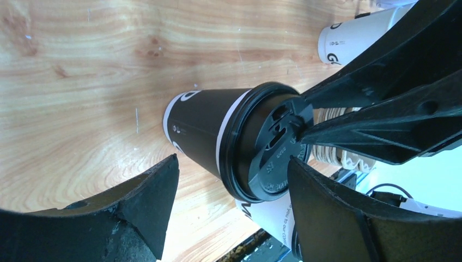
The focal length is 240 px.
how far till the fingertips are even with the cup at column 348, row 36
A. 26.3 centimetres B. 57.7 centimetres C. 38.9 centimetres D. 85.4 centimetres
A
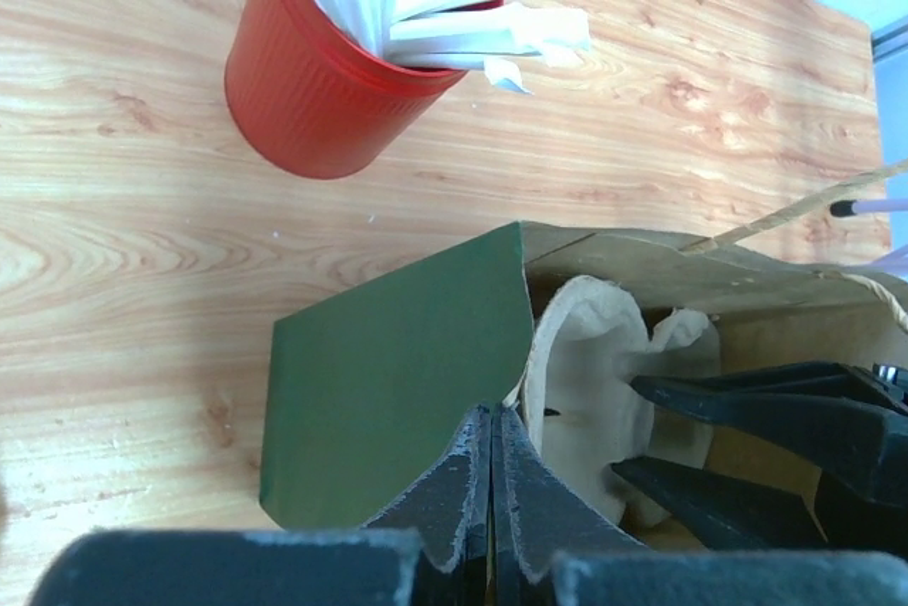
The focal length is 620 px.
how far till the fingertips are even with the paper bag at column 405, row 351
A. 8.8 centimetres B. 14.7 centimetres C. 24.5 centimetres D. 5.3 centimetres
D
